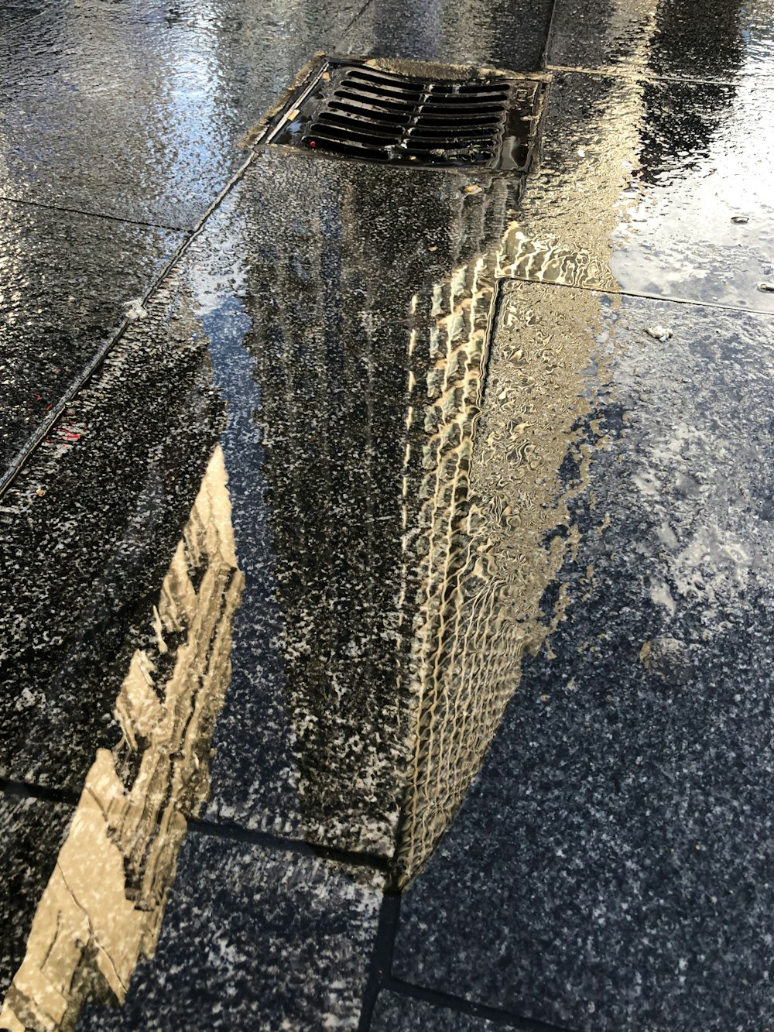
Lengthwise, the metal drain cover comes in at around 0.43 metres.
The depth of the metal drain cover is 2.07 metres.
